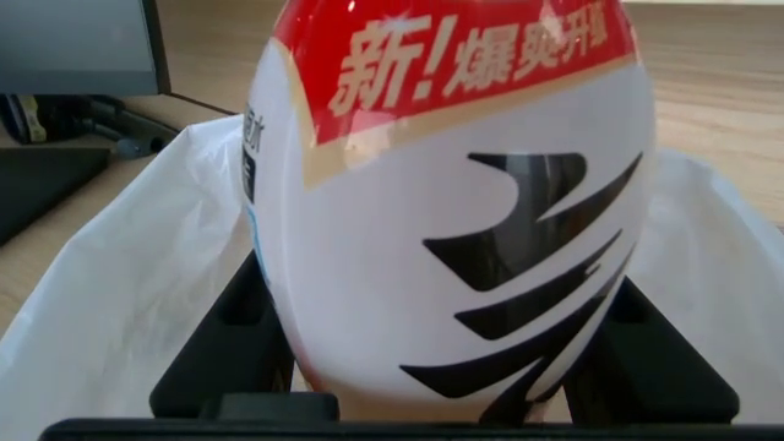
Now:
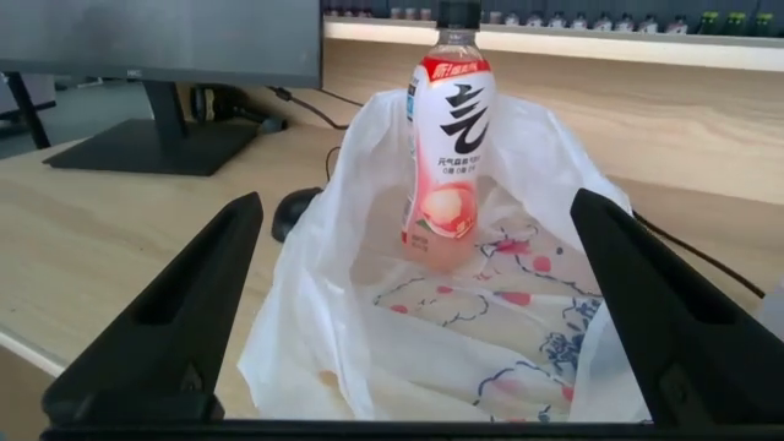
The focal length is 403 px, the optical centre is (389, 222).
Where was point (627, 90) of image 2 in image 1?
[734, 67]
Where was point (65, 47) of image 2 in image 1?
out of view
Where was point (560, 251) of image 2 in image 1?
out of view
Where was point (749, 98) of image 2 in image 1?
out of view
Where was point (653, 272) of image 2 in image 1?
on the gripper
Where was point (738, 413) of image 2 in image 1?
on the gripper
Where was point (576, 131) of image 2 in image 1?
hidden
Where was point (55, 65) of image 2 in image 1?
out of view
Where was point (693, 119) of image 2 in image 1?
out of view
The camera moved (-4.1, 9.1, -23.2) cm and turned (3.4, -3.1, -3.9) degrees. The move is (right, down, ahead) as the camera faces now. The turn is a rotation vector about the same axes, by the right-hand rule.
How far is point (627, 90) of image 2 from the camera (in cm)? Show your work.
Match in image 1: (734, 67)
Lens distortion: small
Corrected for the turn = (734, 67) rotated by (-3.4, 3.1, 3.9) degrees = (776, 112)
Shift in x = 776 - 627 = 149 px
Pixels from centre = 776 - 389 = 387 px
Depth = (focal length * move right - pixels from centre * move ahead) / shift = (403 * (-4.1) - 387 * (-23.2)) / 149 = (-1652.3 - (-8978.4)) / 149 = 7326.1 / 149 = 49.2 cm
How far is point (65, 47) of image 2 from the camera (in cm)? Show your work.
Match in image 1: out of view, so can't triangulate
Depth by eye ≈ 52.8 cm
